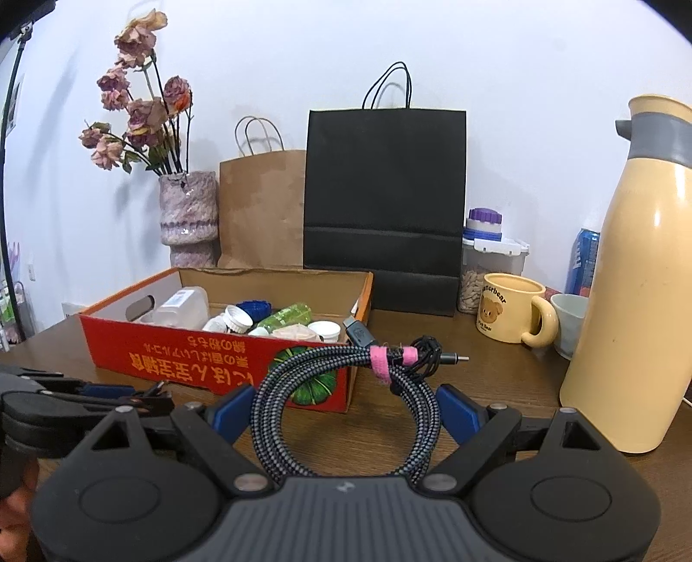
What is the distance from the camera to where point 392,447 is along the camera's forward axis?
0.234m

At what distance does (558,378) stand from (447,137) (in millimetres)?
363

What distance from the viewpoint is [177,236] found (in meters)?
0.559

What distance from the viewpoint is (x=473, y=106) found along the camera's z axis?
1.533 ft

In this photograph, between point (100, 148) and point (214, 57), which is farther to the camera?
point (214, 57)

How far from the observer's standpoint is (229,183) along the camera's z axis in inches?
22.97

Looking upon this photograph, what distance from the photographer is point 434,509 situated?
0.047 meters

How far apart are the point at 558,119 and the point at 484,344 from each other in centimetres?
46.1

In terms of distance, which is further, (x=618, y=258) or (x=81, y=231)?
(x=81, y=231)

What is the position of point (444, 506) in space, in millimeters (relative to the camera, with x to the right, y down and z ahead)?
(17, 35, 48)

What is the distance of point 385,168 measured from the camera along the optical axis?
449 millimetres

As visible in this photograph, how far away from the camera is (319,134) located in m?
0.456

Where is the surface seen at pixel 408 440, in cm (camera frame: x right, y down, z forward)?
(4.9, 10.3, 24.1)

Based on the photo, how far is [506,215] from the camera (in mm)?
527

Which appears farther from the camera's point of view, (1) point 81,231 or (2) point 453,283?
(1) point 81,231

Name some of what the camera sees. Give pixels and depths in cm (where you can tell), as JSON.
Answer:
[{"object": "braided grey cable coil", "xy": [346, 389]}, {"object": "tall cream thermos", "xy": [636, 281]}, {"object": "jar", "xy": [489, 268], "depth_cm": 46.4}, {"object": "box", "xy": [216, 355], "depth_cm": 26.5}, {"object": "yellow bear mug", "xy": [513, 314], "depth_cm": 38.9}]

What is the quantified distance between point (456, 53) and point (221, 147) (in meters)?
0.528

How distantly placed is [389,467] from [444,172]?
39.8 centimetres
